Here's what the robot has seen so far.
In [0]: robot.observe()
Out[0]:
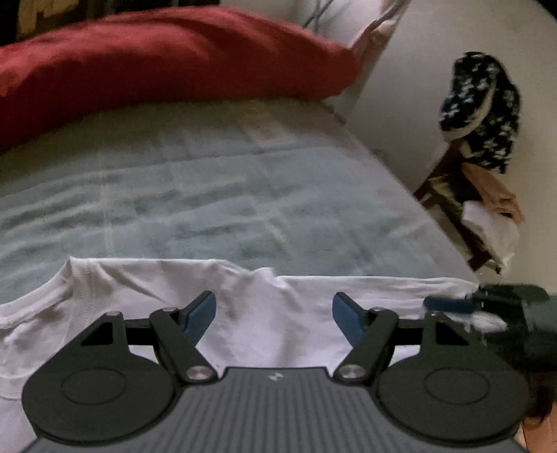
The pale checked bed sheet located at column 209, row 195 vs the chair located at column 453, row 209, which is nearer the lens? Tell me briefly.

The closer one is the pale checked bed sheet.

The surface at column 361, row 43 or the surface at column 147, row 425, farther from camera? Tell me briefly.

That would be the surface at column 361, row 43.

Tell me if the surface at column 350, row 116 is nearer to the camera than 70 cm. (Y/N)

N.

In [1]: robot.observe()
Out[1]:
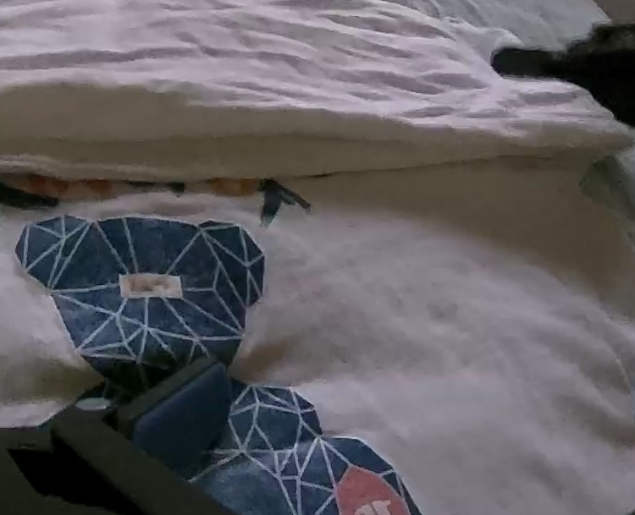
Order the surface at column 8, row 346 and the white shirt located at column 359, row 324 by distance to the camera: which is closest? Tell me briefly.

Looks like the surface at column 8, row 346.

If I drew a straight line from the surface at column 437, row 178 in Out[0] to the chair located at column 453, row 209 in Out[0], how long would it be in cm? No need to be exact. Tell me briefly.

I'd say 13 cm.

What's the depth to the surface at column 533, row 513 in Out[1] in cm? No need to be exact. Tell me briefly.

Around 16 cm.

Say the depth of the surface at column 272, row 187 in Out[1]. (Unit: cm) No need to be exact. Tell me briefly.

20 cm, roughly.

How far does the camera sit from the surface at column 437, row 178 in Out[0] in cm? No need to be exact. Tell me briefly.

It's about 76 cm away.

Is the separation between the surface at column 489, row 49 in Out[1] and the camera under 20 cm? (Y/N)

N.

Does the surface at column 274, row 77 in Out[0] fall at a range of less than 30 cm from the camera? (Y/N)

N.

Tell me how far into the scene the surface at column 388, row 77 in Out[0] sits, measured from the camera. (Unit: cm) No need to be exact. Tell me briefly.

Its depth is about 119 cm.

